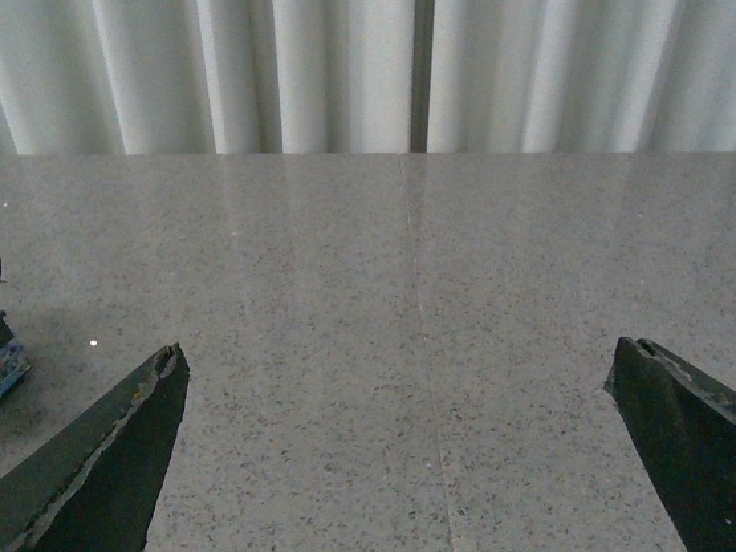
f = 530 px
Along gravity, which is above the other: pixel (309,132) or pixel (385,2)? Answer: pixel (385,2)
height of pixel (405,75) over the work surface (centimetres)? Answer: 9 cm
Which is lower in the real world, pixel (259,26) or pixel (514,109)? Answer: pixel (514,109)
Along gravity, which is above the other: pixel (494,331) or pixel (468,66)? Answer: pixel (468,66)
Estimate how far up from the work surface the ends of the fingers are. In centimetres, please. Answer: 15 cm
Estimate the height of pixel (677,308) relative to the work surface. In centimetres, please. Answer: 0 cm
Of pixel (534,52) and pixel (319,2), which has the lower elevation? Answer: pixel (534,52)
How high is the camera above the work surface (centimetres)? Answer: 22 cm
